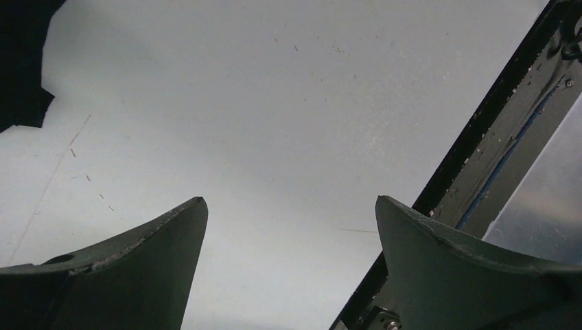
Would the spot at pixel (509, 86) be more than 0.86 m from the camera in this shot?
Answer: no
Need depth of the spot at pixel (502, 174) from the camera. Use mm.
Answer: 389 mm
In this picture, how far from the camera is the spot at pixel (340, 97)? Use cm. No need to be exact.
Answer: 27 cm
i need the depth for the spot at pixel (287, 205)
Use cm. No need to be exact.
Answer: 27 cm
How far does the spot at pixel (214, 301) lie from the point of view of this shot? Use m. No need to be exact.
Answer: 0.27 m
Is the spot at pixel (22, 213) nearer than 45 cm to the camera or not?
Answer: yes
